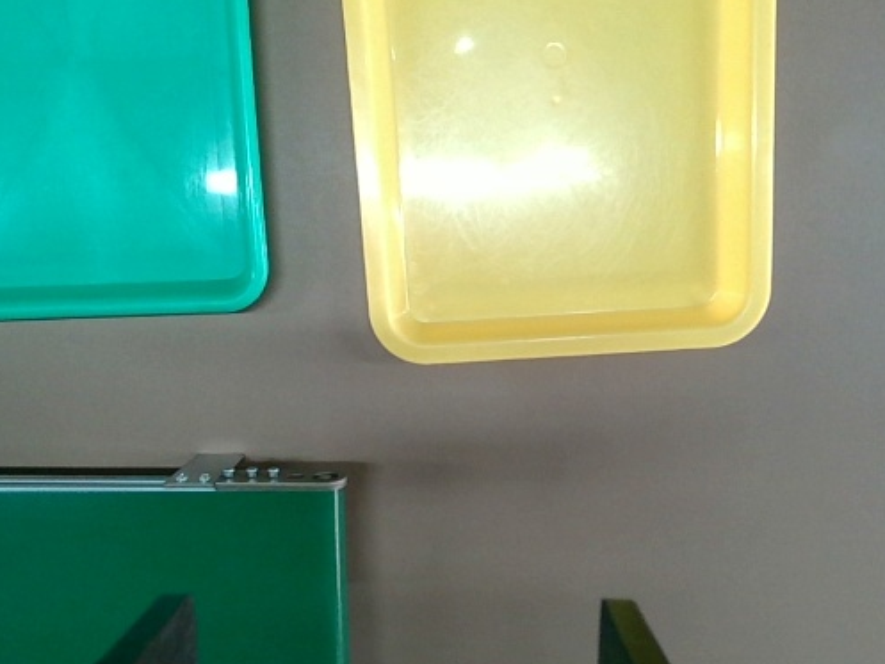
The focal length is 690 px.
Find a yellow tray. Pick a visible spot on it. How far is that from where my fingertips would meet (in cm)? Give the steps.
Where the fingertips would meet: at (404, 616), depth ≈ 16.4 cm
Yellow tray: at (561, 95), depth ≈ 45.4 cm
Ahead = object depth - fingertip depth = 45.4 - 16.4 = 29.0 cm
Right of the fingertips ≈ 8.5 cm
Down from the fingertips ≈ -23.9 cm
Distance = √(ahead² + right² + down²) = √(29.0² + 8.5² + (-23.9)²) = 38.5 cm
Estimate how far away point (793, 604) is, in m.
0.516
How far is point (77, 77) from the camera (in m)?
0.457
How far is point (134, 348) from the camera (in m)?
0.489
